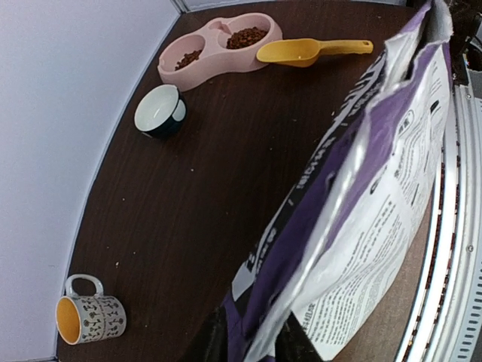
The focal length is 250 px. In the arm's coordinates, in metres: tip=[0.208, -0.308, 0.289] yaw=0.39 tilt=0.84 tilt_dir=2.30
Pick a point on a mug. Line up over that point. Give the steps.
Mug: pixel (87, 318)
Where the gripper would land: (316, 288)
Gap right in the image ≈ -0.350 m
Gap up in the image ≈ -0.075 m
Image right, in the arm's axes = (cos(yaw), sin(yaw)) = (cos(0.39), sin(0.39)) = (0.925, 0.380)
Image up, in the arm's axes = (-sin(yaw), cos(yaw)) = (-0.380, 0.925)
Move = gap right × image right + gap up × image up = -0.350 × (0.925, 0.380) + (-0.075) × (-0.380, 0.925) = (-0.295, -0.202) m
Goal = tip + move = (0.208, -0.308) + (-0.295, -0.202) = (-0.087, -0.510) m
Length of the move = √((-0.295)² + (-0.202)²) = 0.358 m
Lined up already (within 0.02 m)? 0.358 ≥ 0.02, so no
